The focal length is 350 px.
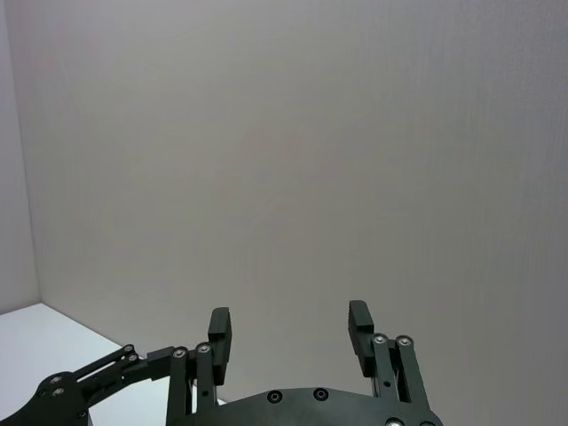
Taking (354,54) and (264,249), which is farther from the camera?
(264,249)

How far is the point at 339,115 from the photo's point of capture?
0.991 ft

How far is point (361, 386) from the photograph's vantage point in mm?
328

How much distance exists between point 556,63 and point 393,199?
0.133m

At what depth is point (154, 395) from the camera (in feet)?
1.483

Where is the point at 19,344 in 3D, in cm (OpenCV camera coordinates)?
(-44.8, 22.6, 59.5)

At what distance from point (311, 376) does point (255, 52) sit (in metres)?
0.335

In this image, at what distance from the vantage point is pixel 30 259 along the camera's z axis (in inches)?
31.05

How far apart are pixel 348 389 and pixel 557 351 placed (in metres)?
0.177

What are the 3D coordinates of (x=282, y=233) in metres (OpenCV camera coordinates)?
(0.002, 0.021, 0.358)

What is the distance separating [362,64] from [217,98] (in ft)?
0.567

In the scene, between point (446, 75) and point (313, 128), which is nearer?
point (446, 75)

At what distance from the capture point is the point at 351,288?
1.046 ft

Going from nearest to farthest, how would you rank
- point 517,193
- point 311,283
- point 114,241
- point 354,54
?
point 517,193 < point 354,54 < point 311,283 < point 114,241

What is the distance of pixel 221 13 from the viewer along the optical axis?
372 mm

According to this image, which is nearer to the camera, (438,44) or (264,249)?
(438,44)

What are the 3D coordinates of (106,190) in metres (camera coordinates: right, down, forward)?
(-0.284, -0.038, 0.569)

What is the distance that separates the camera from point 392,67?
27.0cm

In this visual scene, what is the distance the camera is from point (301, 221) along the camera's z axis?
0.342 m

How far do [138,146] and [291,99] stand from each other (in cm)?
27.5

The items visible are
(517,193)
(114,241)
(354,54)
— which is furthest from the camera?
(114,241)

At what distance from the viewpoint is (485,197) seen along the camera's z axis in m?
0.245

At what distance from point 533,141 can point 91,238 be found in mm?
644
